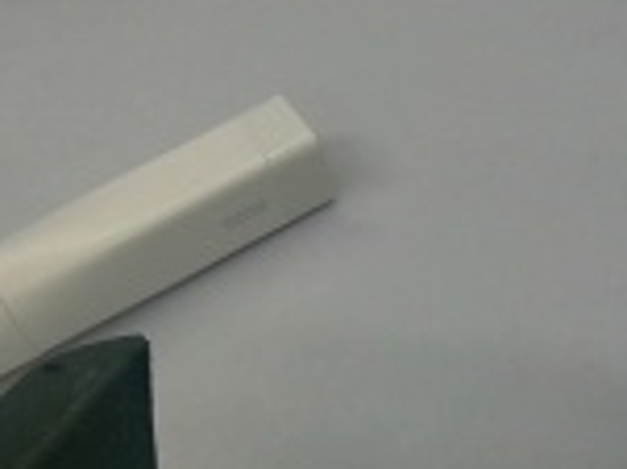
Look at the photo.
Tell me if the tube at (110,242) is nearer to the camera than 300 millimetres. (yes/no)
Yes.
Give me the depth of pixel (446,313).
176 millimetres.
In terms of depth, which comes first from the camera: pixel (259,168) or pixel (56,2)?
Pixel (259,168).
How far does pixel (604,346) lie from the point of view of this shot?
163 millimetres.
